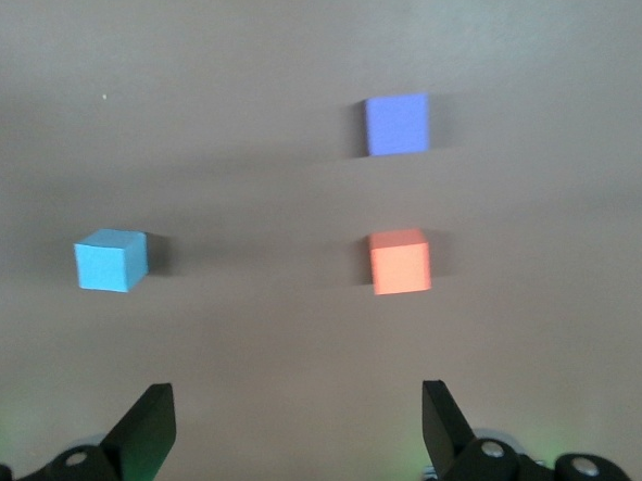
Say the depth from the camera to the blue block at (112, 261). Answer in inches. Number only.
20.1

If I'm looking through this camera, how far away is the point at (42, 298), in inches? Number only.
23.9

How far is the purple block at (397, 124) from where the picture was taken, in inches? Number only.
17.4

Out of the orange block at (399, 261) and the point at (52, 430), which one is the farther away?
point at (52, 430)

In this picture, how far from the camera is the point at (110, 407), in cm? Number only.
66.9

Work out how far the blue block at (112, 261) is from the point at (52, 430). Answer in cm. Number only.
38.9

